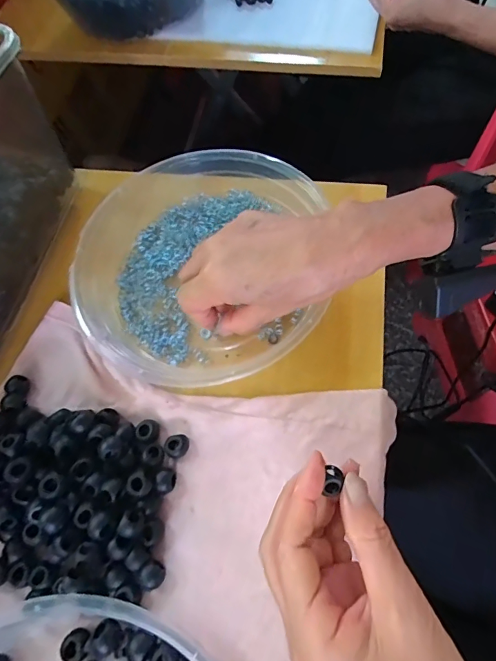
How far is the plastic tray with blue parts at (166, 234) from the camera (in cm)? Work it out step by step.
Opposite edges: (71, 301), (326, 303)
Actual size ≈ 20.9 cm
Size in pixels = sqrt((326 - 71)^2 + (303 - 301)^2) = 255 px
Focal length ≈ 420 px
Depth = focal length * actual size / size in pixels = 420 * 20.9 / 255 = 34.4 cm
